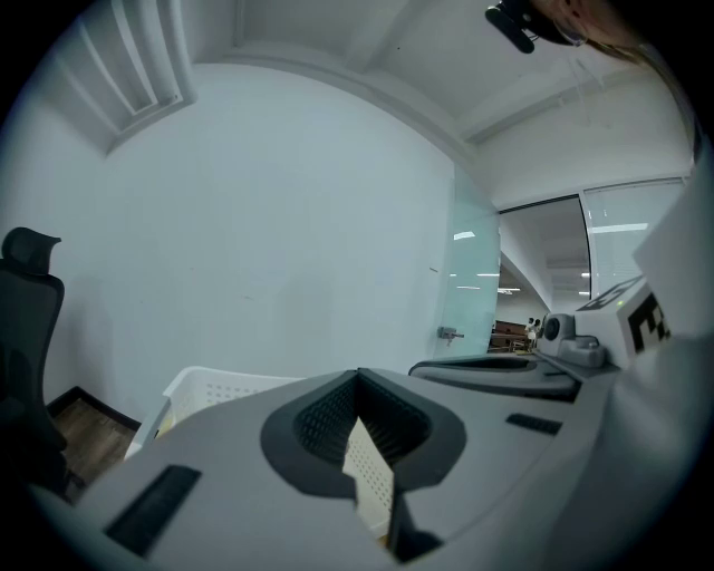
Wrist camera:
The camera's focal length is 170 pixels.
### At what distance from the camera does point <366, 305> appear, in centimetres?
about 90.5 centimetres

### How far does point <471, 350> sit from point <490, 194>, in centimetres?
about 185.7 centimetres

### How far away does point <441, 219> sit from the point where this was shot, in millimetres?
about 1137 millimetres

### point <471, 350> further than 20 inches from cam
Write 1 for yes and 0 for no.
1

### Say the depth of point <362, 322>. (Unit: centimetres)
about 89.7 centimetres

